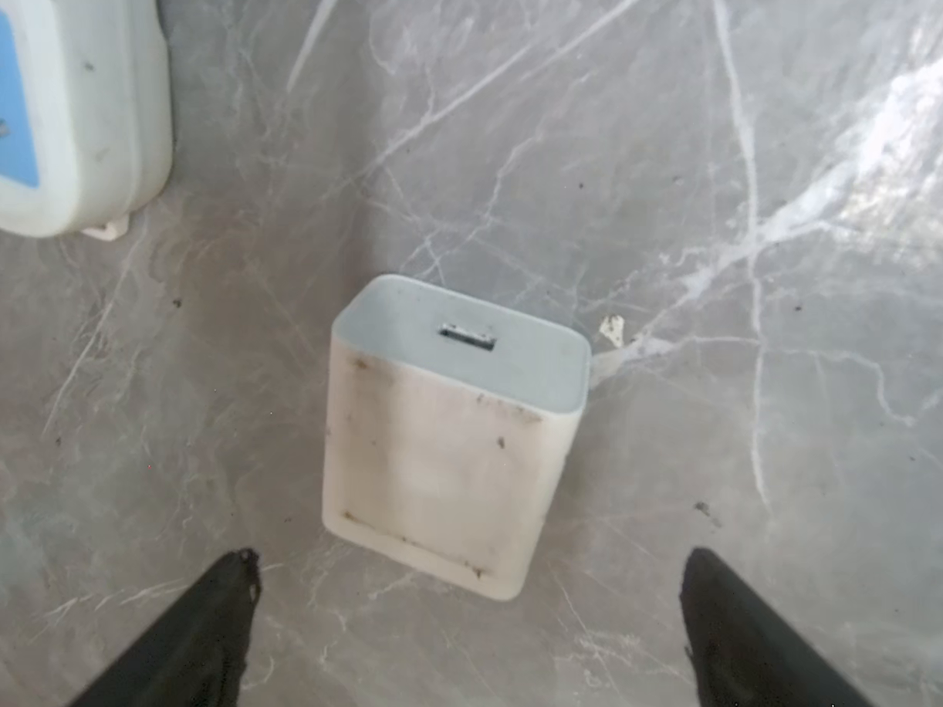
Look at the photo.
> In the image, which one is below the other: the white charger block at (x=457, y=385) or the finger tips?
the finger tips
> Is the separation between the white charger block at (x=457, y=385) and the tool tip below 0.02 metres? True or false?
false
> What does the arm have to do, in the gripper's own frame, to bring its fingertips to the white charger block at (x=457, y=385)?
0.003 metres to the left / 0.027 metres up / 0.019 metres forward
